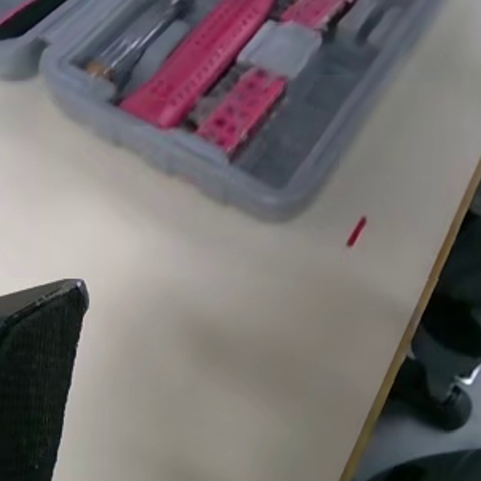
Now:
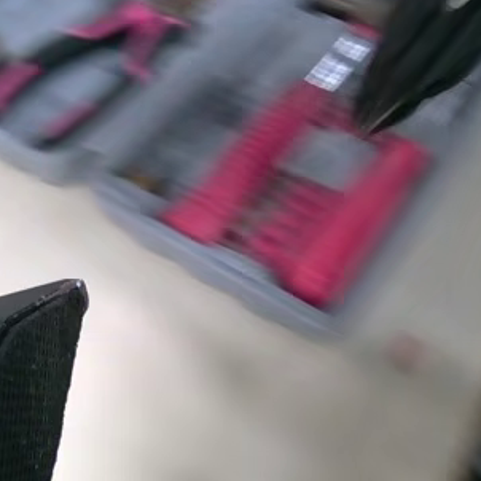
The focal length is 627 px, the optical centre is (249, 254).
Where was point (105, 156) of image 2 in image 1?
[58, 48]
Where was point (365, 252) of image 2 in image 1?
[316, 136]
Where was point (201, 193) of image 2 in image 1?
[155, 82]
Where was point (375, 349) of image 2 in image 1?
[326, 227]
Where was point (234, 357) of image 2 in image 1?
[193, 237]
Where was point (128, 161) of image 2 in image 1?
[81, 52]
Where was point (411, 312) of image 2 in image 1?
[360, 194]
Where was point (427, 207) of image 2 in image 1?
[375, 98]
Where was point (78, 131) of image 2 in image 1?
[29, 23]
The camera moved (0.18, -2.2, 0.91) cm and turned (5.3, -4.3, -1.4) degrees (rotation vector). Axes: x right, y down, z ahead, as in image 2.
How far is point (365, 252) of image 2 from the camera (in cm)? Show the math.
In image 1: (316, 136)
Lens distortion: small
Without the rotation = (316, 136) rotated by (-5.3, 4.3, 1.4) degrees = (365, 196)
Shift in y = 196 - 252 = -56 px
Pixels from centre = 196 - 254 = -58 px
Depth = (focal length * move down - pixels from centre * move ahead) / shift = (627 * (-2.2) - (-58) * 0.91) / (-56) = (-1379.4 - (-52.78)) / (-56) = -1326.62 / (-56) = 23.7 cm
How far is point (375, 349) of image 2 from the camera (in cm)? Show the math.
In image 1: (326, 227)
Lens distortion: small
Without the rotation = (326, 227) rotated by (-5.3, 4.3, 1.4) degrees = (374, 288)
Shift in y = 288 - 349 = -61 px
Pixels from centre = 288 - 254 = 34 px
Depth = (focal length * move down - pixels from centre * move ahead) / shift = (627 * (-2.2) - 34 * 0.91) / (-61) = (-1379.4 - 30.94) / (-61) = -1410.34 / (-61) = 23.1 cm
